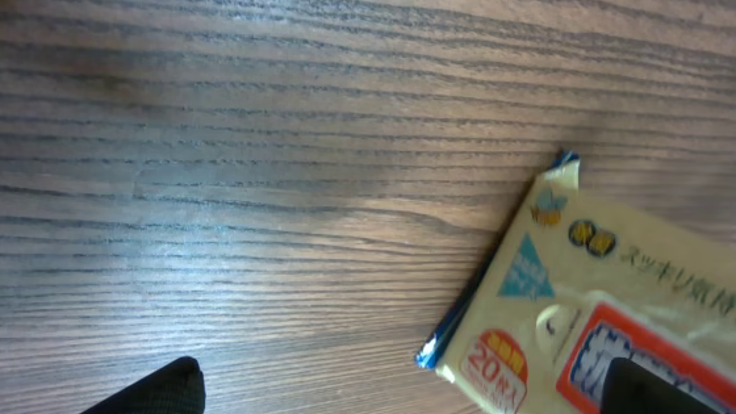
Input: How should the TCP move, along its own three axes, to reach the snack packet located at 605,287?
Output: Move the gripper 8.7 centimeters right, 2.5 centimeters down and 7.5 centimeters forward.
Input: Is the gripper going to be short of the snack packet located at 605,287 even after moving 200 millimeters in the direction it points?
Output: No.
